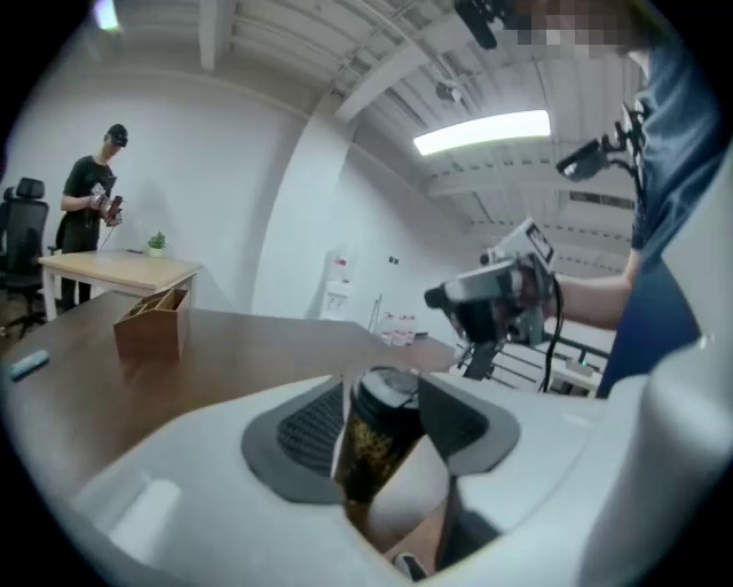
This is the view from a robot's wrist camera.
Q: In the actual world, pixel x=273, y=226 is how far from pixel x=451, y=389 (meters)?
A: roughly 1.75 meters
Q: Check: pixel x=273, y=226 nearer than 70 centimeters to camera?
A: no
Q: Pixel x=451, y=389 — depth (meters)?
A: roughly 0.08 meters
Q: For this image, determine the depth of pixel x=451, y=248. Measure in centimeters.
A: roughly 330 centimeters
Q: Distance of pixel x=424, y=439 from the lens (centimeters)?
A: roughly 29 centimeters
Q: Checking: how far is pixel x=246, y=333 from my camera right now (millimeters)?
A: roughly 503 millimeters
